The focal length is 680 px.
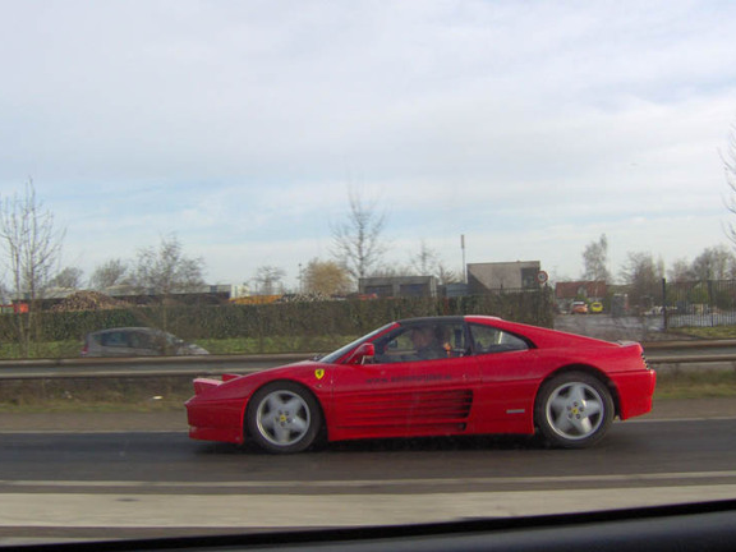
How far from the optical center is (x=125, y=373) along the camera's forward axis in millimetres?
10533

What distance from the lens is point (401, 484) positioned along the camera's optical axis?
16.8ft

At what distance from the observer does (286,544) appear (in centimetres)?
307

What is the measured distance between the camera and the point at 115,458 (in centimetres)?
660

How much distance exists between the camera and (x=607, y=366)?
6.32 meters

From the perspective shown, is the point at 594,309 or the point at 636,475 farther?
the point at 594,309

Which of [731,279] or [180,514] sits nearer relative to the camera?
[180,514]

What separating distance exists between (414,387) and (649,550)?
351 cm

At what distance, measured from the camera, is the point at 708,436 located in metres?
6.80

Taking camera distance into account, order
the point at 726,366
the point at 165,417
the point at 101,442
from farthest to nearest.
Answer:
the point at 726,366 > the point at 165,417 > the point at 101,442

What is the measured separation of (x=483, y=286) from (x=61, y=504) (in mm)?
13353

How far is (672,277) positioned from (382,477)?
14370 mm

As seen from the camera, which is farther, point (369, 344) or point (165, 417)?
point (165, 417)

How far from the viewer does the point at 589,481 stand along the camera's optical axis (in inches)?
199

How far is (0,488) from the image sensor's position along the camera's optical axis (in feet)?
17.9

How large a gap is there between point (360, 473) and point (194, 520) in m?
1.83

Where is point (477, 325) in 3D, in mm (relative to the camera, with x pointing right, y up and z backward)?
(1053, -474, -6579)

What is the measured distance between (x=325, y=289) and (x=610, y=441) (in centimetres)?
1552

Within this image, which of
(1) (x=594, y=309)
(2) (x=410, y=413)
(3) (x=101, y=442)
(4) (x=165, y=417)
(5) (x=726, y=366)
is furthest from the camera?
(1) (x=594, y=309)

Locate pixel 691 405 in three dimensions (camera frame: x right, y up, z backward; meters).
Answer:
(4.26, -1.71, -8.94)

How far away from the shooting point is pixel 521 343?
6.47 meters

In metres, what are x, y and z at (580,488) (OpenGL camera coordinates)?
(1.49, -1.49, -4.76)

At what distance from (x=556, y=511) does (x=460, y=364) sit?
7.99 feet
